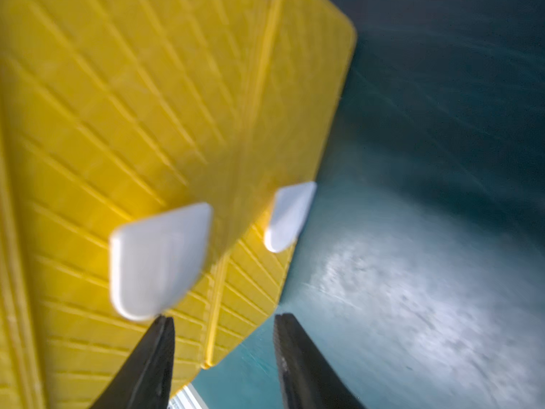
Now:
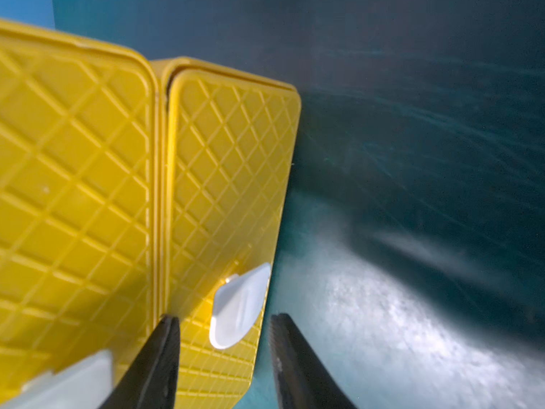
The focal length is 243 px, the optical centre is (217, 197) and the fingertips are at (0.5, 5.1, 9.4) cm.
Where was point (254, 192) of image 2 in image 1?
[309, 114]
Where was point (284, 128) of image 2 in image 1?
[338, 59]
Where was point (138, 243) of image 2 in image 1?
[230, 127]
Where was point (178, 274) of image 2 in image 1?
[249, 170]
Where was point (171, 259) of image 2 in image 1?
[248, 153]
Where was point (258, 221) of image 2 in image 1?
[308, 143]
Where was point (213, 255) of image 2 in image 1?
[275, 168]
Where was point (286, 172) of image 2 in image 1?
[333, 104]
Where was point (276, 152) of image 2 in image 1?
[330, 81]
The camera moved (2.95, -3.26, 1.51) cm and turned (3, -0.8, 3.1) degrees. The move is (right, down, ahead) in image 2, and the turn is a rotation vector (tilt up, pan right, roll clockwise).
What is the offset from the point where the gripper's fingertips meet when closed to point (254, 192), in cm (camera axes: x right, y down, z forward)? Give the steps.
Match in image 1: (309, 114)
Lens distortion: small
With the camera's turn undone = (309, 114) rotated by (-3, 0.8, -3.1) degrees = (307, 123)
Parallax in y = 123 − 192 = -69 px
Pixels from centre = 123 − 197 = -74 px
Depth = (focal length × move down − pixels from centre × move ahead) / parallax = (243 × (-3.26) − (-74) × 1.51) / (-69) = (-792.18 − (-111.74)) / (-69) = -680.44 / (-69) = 9.9 cm
Right of the camera = (x − centre x) × depth / focal length = (254 − 217) × 9.9 / 243 = 1.5 cm
Down from the camera = (y − centre y) × depth / focal length = (192 − 197) × 9.9 / 243 = -0.2 cm
From the fingertips = (right, down, depth) − fingertips = (1.5, -0.2, 9.9) − (0.5, 5.1, 9.4) = (1.0, -5.3, 0.5) cm
Would closing now pinch that exact spot? no
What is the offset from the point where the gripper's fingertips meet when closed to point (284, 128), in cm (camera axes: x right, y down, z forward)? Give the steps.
Match in image 1: (338, 59)
Lens distortion: small, but non-square pixels can throw off triangulation
Estimated depth ≈ 10.6 cm
Right of the camera ≈ 2.9 cm
Down from the camera ≈ -2.8 cm
From the fingertips = (right, down, depth) − fingertips = (2.9, -2.8, 10.6) − (0.5, 5.1, 9.4) = (2.4, -7.9, 1.2) cm
Would closing now pinch that exact spot? no
